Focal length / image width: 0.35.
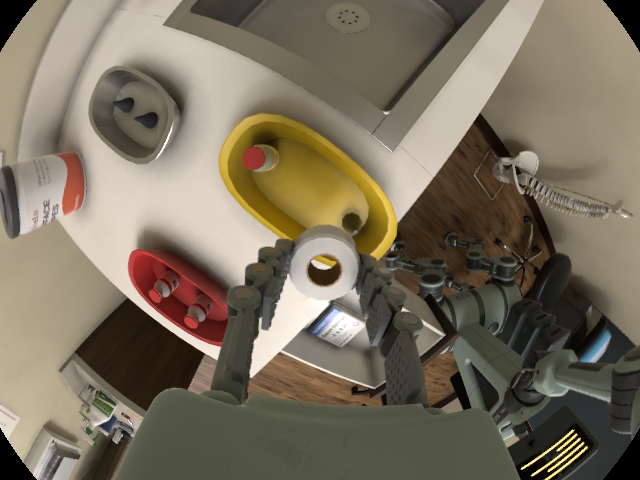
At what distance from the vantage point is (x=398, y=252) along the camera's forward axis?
104.2 cm

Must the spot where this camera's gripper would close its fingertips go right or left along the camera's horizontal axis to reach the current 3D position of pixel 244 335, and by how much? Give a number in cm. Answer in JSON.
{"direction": "left", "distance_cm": 2.9}

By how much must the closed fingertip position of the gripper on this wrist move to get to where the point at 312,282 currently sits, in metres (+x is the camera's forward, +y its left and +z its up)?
(0.004, 0.008, -0.008)

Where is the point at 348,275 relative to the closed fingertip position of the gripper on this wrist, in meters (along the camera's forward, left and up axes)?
(0.001, -0.016, -0.002)

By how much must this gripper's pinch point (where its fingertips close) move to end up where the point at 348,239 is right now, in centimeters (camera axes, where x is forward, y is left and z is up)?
(0.2, -1.6, 2.2)

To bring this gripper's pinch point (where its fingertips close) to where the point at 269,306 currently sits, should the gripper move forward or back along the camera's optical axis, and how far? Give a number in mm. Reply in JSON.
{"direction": "back", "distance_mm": 53}

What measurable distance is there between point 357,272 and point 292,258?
0.045 metres

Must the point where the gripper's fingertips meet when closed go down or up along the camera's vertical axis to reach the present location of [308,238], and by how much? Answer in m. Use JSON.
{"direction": "up", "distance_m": 0.023}

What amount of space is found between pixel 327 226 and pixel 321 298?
0.051 meters

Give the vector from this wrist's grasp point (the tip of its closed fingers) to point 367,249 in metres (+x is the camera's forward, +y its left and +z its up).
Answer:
(0.083, -0.047, 0.012)

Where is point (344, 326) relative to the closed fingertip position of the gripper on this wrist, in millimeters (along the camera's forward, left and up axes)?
(343, -54, -179)

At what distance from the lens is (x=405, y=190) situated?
23.7 cm

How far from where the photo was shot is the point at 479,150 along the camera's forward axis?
3.220 ft

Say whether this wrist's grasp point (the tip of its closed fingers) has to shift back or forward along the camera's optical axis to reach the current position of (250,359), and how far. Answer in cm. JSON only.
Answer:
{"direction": "back", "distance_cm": 7.6}

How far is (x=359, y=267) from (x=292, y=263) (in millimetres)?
45

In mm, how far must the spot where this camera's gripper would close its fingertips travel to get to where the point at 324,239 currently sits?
23

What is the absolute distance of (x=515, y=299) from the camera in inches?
25.19

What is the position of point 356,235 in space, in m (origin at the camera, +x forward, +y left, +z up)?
(0.252, -0.041, 0.005)

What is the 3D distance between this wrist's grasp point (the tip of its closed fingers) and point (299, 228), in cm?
10.3

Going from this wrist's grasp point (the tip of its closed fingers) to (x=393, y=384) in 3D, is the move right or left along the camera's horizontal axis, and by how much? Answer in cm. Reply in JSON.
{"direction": "right", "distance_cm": 2.6}
